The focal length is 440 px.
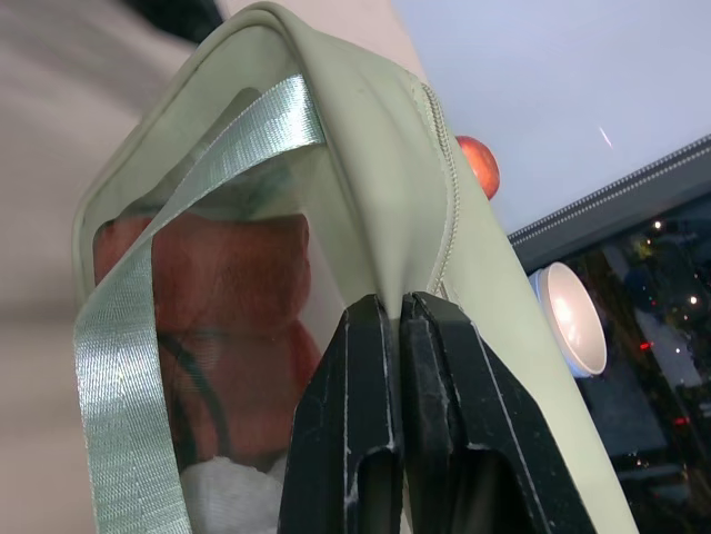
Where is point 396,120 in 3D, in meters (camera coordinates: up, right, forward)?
(0.039, 0.012, 0.118)

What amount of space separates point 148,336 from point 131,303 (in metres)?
0.011

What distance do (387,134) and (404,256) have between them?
0.033 m

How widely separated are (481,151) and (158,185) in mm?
379

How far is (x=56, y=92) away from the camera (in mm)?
218

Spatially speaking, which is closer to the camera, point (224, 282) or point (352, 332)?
point (352, 332)

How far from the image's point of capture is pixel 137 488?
0.380ft

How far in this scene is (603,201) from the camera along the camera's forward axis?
2.290 ft

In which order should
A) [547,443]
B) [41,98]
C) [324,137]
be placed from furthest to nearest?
[41,98] → [324,137] → [547,443]

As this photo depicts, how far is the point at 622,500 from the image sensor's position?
12.7 centimetres

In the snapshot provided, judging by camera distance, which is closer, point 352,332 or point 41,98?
point 352,332

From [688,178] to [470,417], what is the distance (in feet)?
2.561

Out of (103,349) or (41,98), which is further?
(41,98)

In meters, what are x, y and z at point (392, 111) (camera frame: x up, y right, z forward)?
(0.042, 0.012, 0.120)

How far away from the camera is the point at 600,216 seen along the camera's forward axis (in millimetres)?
706

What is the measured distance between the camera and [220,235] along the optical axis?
153mm

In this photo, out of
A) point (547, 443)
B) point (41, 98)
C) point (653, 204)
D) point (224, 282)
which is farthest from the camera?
point (653, 204)

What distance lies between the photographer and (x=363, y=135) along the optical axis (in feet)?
0.332

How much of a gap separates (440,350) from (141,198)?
0.135 metres

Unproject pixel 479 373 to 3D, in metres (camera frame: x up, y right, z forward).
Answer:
(-0.017, 0.020, 0.067)

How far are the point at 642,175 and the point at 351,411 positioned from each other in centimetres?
77.8

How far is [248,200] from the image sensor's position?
146 millimetres

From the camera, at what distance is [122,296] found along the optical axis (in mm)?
129
